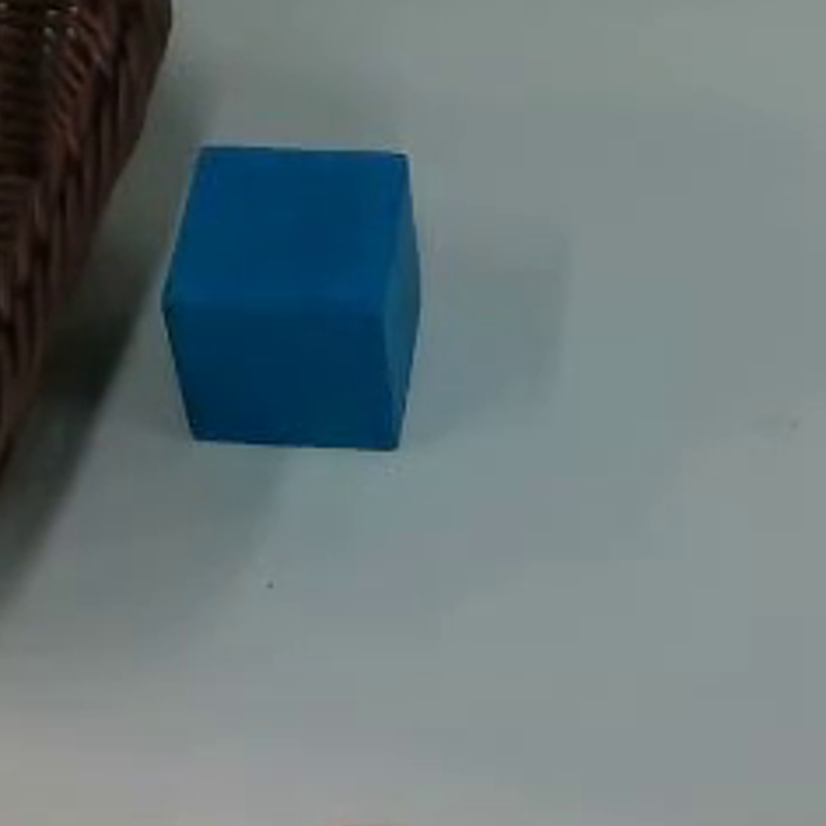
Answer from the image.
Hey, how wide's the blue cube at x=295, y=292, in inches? 2.3
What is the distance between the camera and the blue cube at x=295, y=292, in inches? 18.2
